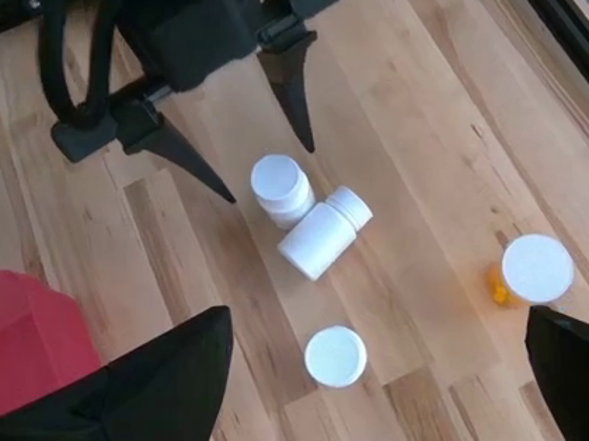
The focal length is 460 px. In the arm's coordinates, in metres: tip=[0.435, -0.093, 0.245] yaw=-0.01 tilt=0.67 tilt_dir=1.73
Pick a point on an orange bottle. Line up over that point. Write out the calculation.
Orange bottle: pixel (532, 270)
Spot straight below the gripper: (401, 365)
Error right in the image ~ 0.086 m
Error up in the image ~ 0.056 m
Image right, in the arm's axes = (cos(yaw), sin(yaw)) = (cos(-0.01), sin(-0.01)) = (1.000, -0.010)
Image up, in the arm's axes = (-sin(yaw), cos(yaw)) = (0.010, 1.000)
Move = error right * image right + error up * image up = 0.086 * (1.000, -0.010) + 0.056 * (0.010, 1.000) = (0.087, 0.055) m
Target = tip + move = (0.435, -0.093) + (0.087, 0.055) = (0.522, -0.038) m
Distance to move = sqrt(0.087**2 + 0.055**2) = 0.103 m
Lined up to begin with (within 0.02 m)? 0.103 >= 0.02, so no
